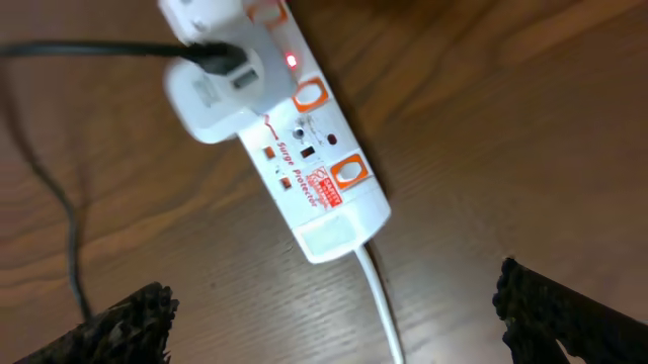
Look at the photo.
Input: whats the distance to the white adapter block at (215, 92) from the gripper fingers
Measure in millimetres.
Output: 126
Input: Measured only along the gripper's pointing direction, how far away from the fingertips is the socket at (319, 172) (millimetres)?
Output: 120
